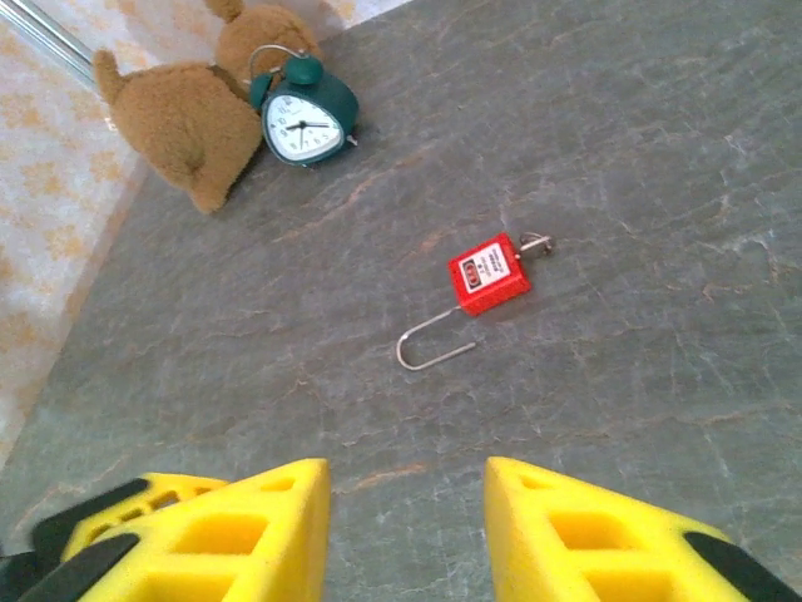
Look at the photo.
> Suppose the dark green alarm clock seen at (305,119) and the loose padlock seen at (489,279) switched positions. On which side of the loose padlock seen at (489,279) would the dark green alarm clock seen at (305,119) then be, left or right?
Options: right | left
right
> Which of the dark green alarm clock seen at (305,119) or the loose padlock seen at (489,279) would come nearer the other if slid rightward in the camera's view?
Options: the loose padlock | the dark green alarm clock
the dark green alarm clock
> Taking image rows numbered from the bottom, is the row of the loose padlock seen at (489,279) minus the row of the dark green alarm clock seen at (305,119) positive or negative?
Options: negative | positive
negative
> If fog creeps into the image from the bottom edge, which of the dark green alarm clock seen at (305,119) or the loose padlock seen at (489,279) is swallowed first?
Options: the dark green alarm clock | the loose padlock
the loose padlock
